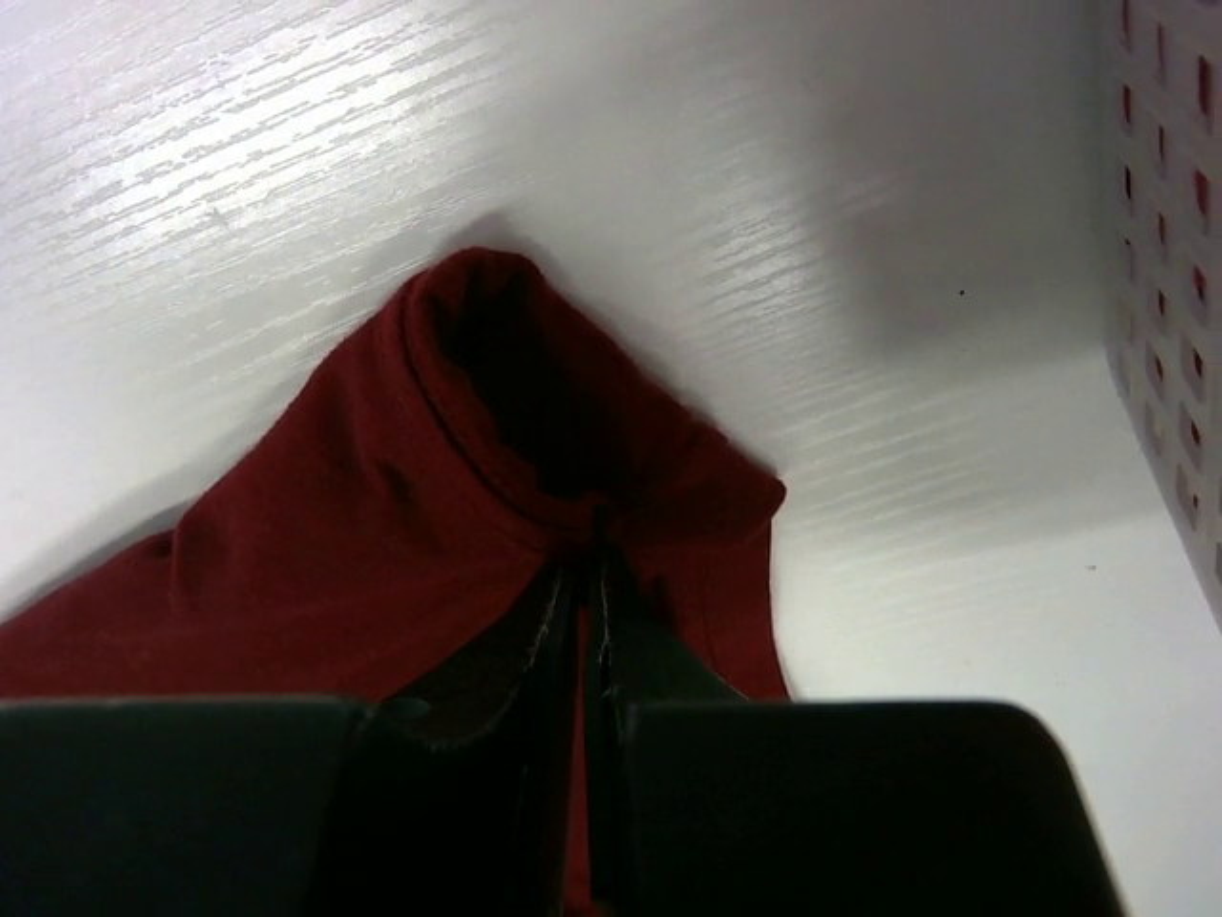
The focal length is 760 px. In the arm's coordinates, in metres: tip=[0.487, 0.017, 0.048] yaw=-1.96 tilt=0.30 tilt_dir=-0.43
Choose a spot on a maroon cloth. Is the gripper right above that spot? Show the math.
Maroon cloth: at (451, 449)
Where the gripper would land: (589, 511)
Offset right in the picture ≈ -0.024 m
Offset up in the picture ≈ 0.026 m
Picture right, in the arm's axes = (cos(yaw), sin(yaw)) = (cos(-1.96), sin(-1.96)) = (-0.379, -0.925)
Picture up, in the arm's axes = (-sin(yaw), cos(yaw)) = (0.925, -0.379)
Move = offset right * picture right + offset up * picture up = -0.024 * (-0.379, -0.925) + 0.026 * (0.925, -0.379) = (0.033, 0.012) m
Goal = tip + move = (0.487, 0.017) + (0.033, 0.012) = (0.520, 0.029) m
Distance to move = sqrt(0.033^2 + 0.012^2) = 0.035 m
Lined up (within 0.02 m)? 0.035 >= 0.02, so no
